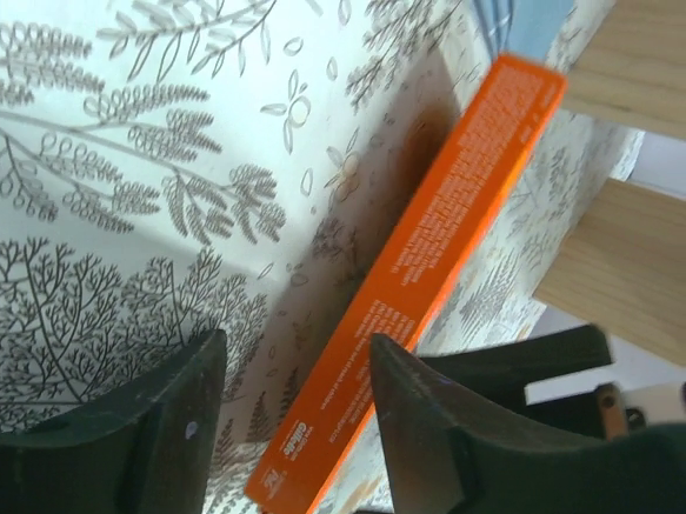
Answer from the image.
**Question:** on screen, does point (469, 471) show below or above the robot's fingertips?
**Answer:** below

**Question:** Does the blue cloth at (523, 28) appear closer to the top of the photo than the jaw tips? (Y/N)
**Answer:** Y

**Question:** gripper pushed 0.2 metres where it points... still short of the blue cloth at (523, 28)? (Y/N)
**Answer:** N

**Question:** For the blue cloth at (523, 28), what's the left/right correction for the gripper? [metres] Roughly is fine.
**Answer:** right: 0.10 metres

